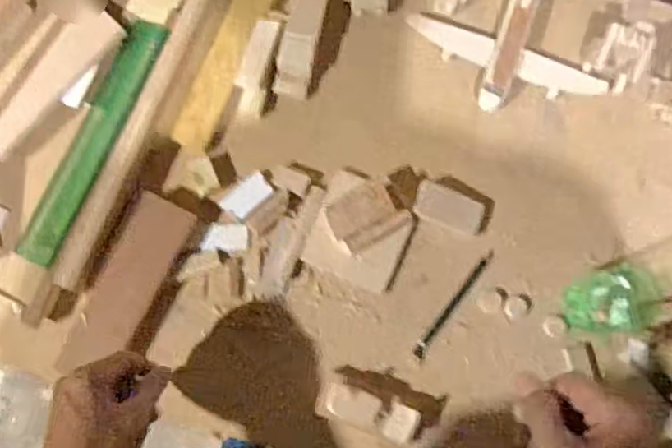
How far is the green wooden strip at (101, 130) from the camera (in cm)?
59.9
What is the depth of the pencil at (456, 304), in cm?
58.9
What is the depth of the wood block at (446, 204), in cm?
58.9
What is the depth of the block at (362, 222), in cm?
58.4
